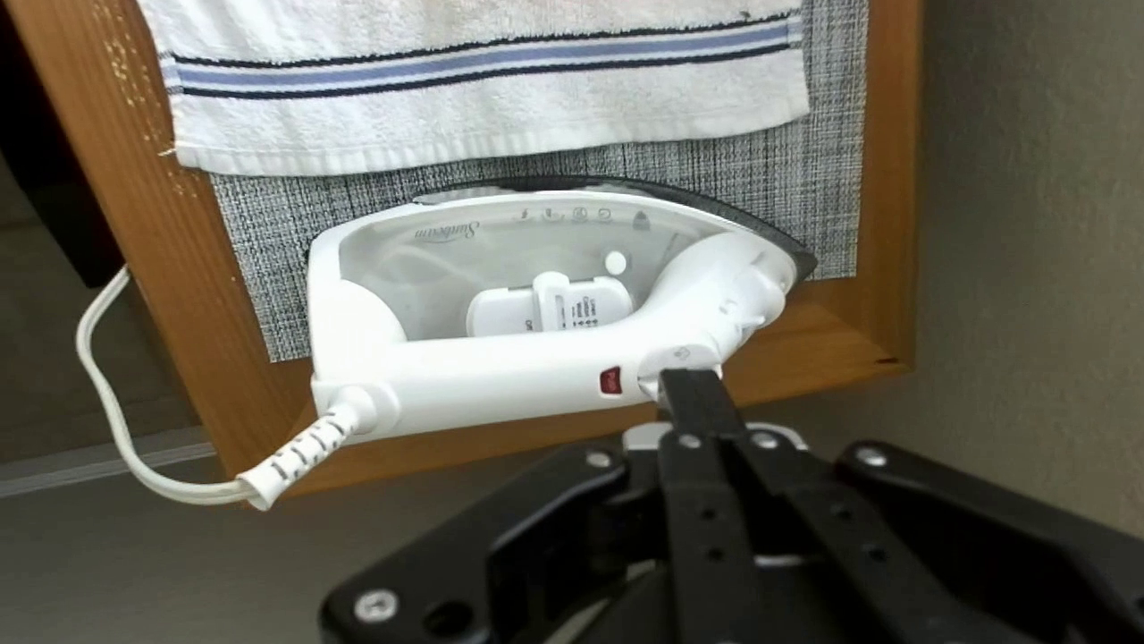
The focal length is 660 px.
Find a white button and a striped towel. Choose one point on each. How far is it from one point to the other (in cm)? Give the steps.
White button: at (613, 260), depth ~ 29.9 cm
Striped towel: at (323, 86), depth ~ 30.6 cm
Gap across the image ~ 15.8 cm
Depth gap = 30.6 - 29.9 = 0.7 cm
Distance = sqrt(gap across the image**2 + depth gap**2) = sqrt(15.8**2 + 0.7**2) = 15.8 cm
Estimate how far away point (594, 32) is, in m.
0.30
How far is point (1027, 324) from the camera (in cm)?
39.9
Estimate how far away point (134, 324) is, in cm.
102.4
